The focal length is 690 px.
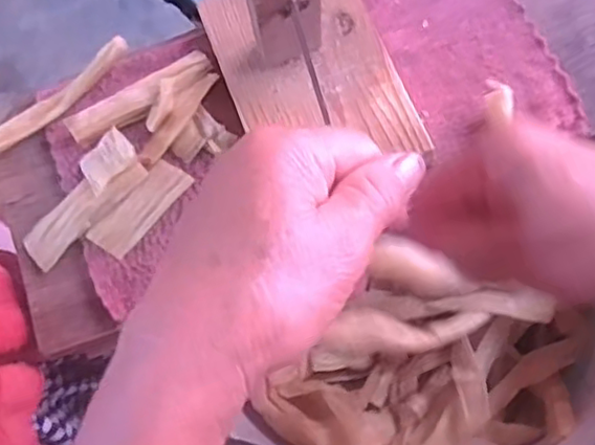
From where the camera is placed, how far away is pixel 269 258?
21.2 centimetres

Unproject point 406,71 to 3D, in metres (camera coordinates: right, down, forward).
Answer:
(0.064, -0.088, 0.398)

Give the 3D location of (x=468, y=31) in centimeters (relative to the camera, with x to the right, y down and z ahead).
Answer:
(10.2, -11.3, 40.0)

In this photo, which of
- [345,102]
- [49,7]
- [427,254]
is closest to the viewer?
[427,254]

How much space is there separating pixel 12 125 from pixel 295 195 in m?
0.250

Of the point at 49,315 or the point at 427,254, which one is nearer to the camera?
the point at 427,254

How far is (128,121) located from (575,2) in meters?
0.272

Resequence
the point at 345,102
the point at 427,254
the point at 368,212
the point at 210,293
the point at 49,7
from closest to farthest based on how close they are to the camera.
1. the point at 210,293
2. the point at 368,212
3. the point at 427,254
4. the point at 345,102
5. the point at 49,7

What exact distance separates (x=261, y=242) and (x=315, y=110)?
180 millimetres

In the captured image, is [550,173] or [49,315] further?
[49,315]

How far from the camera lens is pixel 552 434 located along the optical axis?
0.424m

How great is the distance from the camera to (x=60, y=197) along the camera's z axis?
0.403 metres

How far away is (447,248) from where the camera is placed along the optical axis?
268 millimetres

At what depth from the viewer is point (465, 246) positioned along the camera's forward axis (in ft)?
0.866

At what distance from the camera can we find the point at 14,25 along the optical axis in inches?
32.41

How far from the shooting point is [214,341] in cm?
20.4

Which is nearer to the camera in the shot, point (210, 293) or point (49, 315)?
point (210, 293)

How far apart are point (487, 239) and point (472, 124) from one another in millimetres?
141

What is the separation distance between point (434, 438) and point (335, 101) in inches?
8.58

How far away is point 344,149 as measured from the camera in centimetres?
24.9

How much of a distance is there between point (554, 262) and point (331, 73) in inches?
7.34

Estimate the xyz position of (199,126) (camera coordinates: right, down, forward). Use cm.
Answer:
(-5.5, -5.5, 39.4)

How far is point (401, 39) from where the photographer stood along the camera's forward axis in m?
0.407
